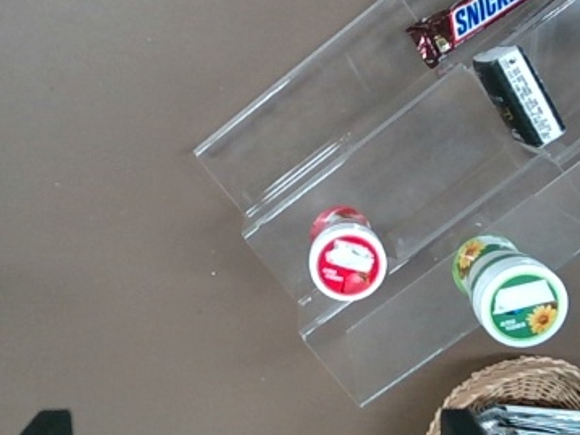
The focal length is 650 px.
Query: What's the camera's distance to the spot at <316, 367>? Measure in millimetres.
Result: The spot at <316, 367> sits about 635 millimetres away.
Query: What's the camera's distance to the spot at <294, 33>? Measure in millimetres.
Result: The spot at <294, 33> sits about 563 millimetres away.
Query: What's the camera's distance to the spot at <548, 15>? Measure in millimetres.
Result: The spot at <548, 15> sits about 523 millimetres away.
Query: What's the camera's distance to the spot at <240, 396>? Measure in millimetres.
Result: The spot at <240, 396> sits about 643 millimetres away.
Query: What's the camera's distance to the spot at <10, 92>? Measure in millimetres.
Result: The spot at <10, 92> sits about 578 millimetres away.
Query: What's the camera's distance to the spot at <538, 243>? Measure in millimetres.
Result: The spot at <538, 243> sits about 519 millimetres away.
